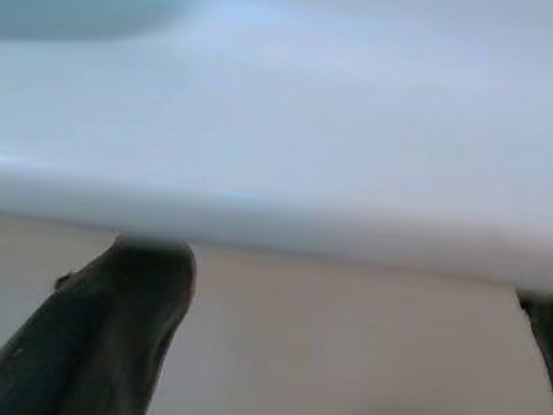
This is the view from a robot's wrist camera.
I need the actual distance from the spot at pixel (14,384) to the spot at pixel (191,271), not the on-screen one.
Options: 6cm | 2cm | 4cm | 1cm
4cm
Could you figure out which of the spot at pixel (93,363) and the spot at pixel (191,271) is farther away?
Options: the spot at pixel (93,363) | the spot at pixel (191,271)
the spot at pixel (191,271)
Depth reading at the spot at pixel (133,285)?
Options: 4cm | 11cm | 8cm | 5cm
8cm
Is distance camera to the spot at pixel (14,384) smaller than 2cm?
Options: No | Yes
No
